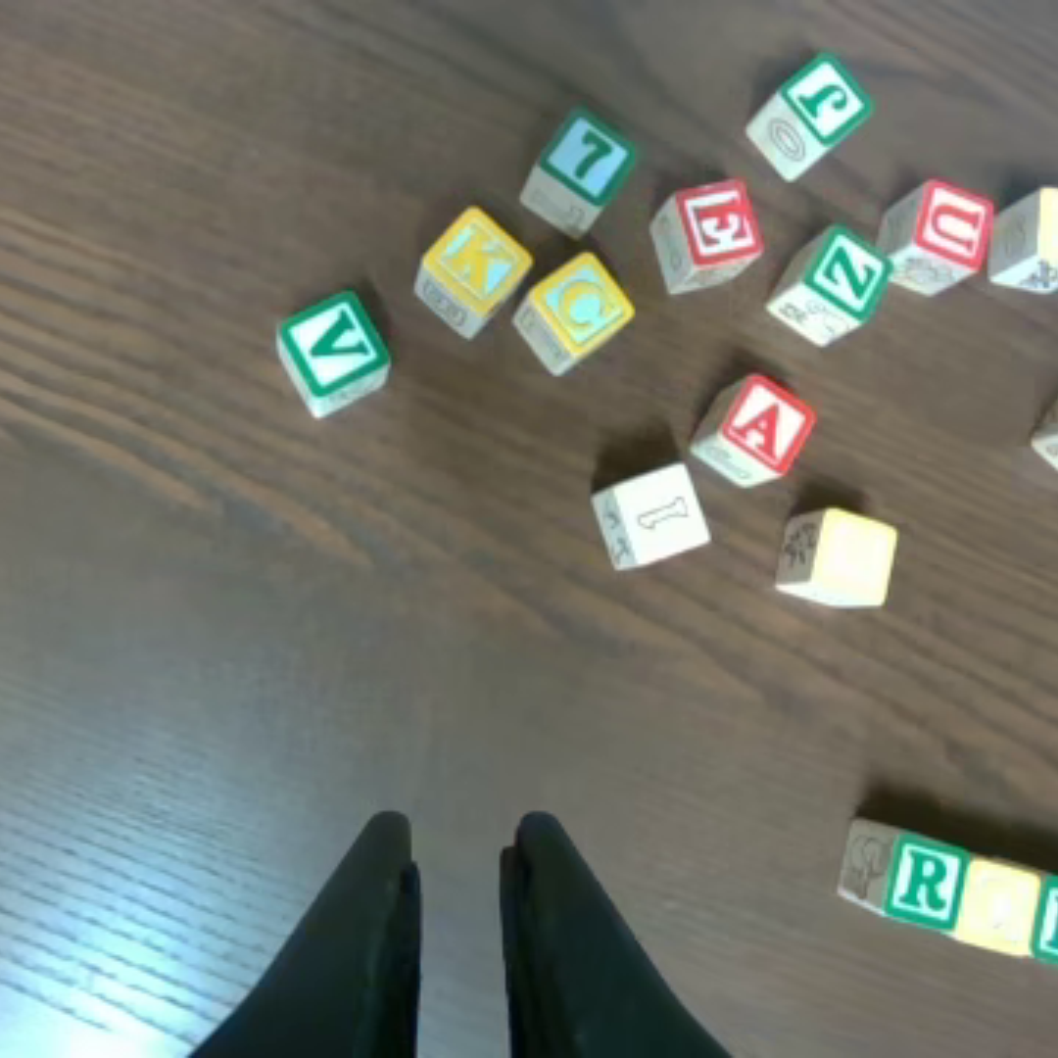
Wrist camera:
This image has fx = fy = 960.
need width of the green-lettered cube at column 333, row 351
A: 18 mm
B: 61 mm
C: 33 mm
C
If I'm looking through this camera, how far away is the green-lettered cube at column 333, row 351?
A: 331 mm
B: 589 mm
A
